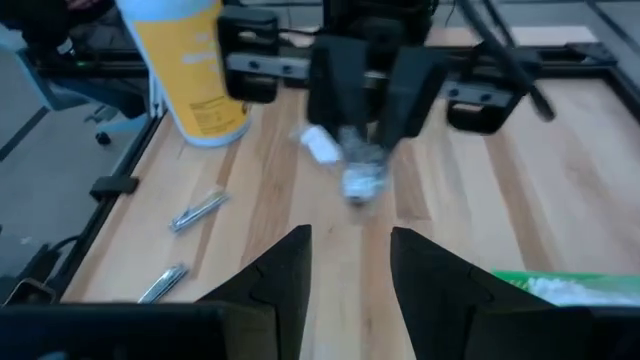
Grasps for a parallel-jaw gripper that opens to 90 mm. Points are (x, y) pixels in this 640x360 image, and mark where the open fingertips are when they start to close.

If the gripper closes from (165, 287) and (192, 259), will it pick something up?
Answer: No

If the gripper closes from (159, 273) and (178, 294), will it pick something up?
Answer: Yes

